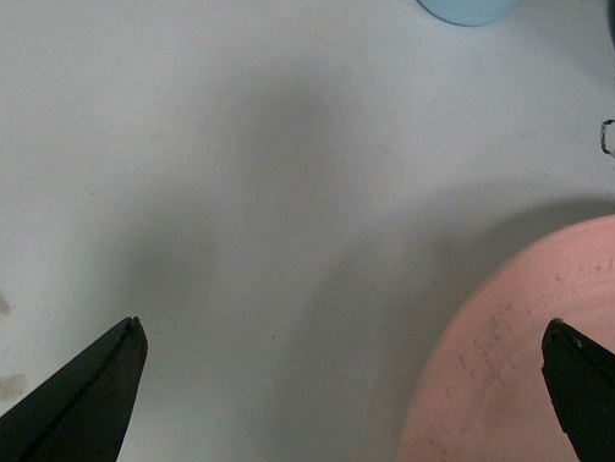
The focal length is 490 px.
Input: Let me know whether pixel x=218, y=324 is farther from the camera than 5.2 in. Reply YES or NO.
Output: YES
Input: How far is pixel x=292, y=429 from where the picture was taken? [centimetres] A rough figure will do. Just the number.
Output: 18
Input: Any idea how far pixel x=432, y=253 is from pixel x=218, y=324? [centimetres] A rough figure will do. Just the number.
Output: 9
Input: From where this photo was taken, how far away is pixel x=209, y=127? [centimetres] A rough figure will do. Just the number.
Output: 21
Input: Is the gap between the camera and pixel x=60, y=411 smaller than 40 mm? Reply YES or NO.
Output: NO
